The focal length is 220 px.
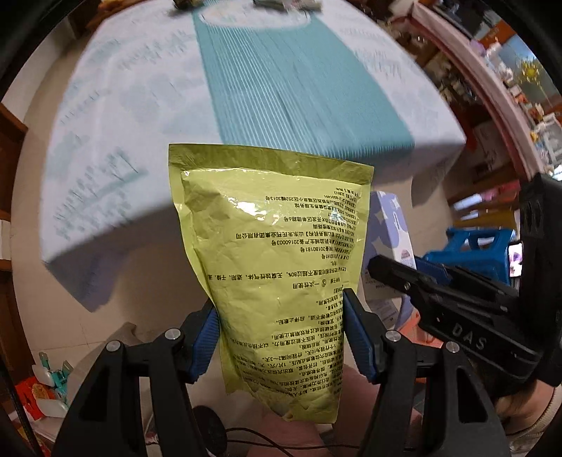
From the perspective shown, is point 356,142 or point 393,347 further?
point 356,142

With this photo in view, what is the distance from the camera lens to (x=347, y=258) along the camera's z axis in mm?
107

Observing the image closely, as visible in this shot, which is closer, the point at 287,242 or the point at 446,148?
the point at 287,242

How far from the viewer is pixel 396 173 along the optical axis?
29.6cm

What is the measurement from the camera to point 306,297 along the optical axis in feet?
0.301

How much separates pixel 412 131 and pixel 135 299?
0.993 m

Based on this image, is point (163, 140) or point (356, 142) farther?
point (356, 142)

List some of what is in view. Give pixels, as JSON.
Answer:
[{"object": "blue stool", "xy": [481, 246]}, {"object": "teal striped band", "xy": [292, 88]}]

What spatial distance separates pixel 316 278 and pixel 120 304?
3.128ft

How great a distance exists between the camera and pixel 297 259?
0.092m

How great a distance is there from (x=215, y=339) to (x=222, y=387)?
875 mm

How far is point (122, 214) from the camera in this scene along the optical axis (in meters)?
0.151

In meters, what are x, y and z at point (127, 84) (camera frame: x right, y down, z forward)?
(-0.190, -0.191, 0.166)

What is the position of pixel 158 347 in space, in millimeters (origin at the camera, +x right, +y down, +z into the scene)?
(-46, 41, 64)

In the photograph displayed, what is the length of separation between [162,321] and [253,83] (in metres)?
0.851

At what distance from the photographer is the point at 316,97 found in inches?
7.85

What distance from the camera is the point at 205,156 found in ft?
0.305

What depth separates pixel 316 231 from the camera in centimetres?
9.7
